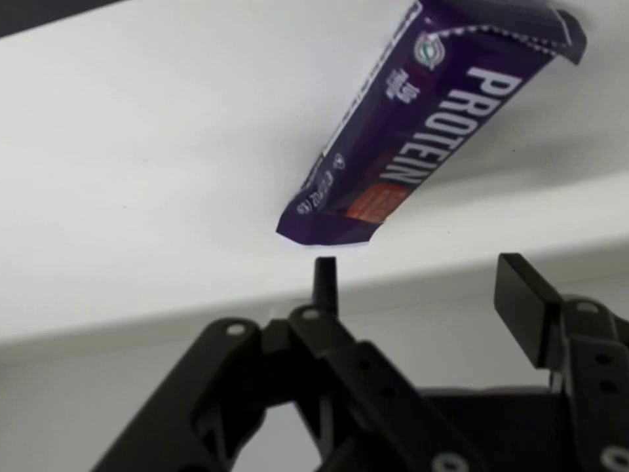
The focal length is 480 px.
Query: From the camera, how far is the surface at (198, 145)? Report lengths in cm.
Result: 17.3 cm.
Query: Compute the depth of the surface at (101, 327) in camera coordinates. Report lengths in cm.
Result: 37.6 cm.
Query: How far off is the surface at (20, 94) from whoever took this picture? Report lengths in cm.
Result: 14.7 cm.
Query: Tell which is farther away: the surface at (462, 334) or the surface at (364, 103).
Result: The surface at (462, 334).
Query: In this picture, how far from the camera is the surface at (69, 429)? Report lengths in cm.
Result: 43.0 cm.
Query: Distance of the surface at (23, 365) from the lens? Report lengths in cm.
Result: 46.7 cm.
